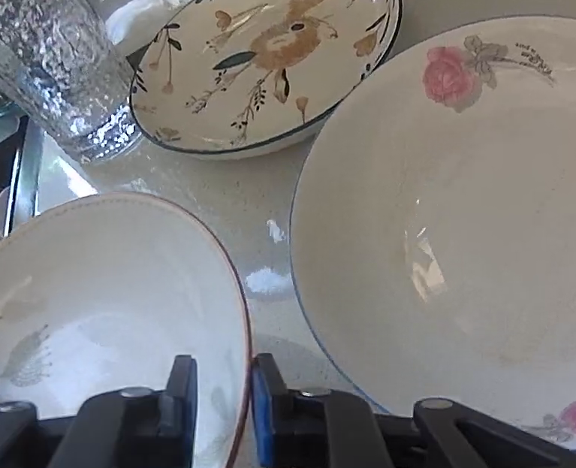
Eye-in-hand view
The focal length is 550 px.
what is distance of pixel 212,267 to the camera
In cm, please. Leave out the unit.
15.9
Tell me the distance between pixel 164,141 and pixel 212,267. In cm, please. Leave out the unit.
17.6
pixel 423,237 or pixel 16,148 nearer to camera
pixel 423,237
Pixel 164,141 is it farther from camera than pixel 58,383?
yes
